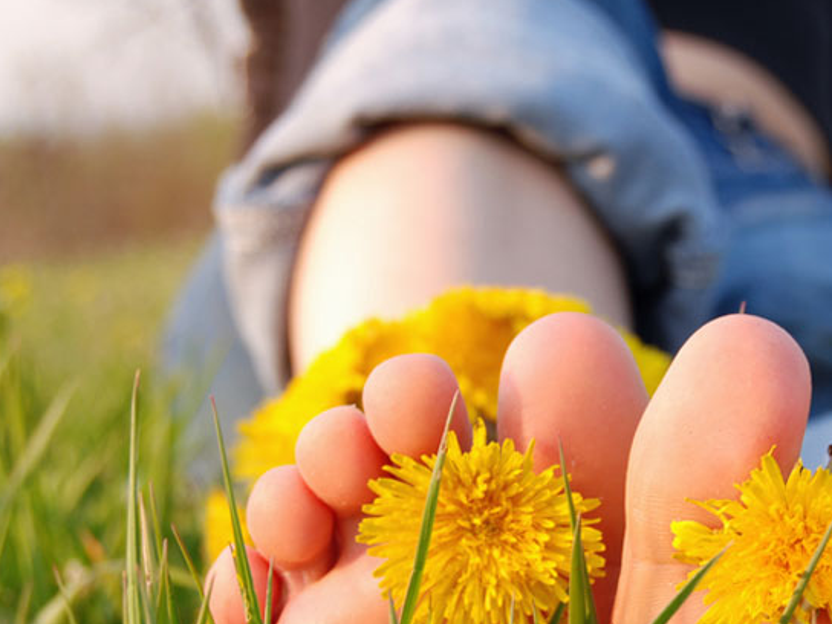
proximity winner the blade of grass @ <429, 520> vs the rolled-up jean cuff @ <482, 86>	The blade of grass.
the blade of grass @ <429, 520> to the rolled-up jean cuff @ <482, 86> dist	8.1 in.
